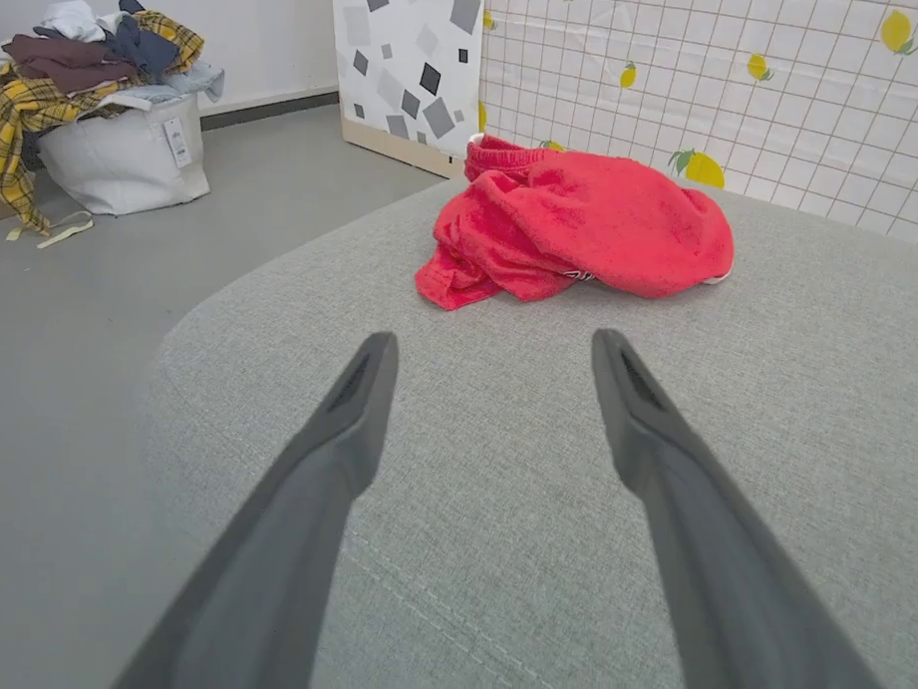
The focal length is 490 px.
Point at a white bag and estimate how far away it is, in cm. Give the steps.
Pixel: (123, 161)
Edges: (116, 115), (135, 213)
Size in pixels = sqrt((135 - 116)^2 + (213 - 115)^2) = 100 px
Actual size ≈ 20.6 cm
Distance from the camera = focal length * actual size / size in pixels = 490 * 20.6 / 100 = 100.9 cm
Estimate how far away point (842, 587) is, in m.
0.181
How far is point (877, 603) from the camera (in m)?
0.175
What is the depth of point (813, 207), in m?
0.827
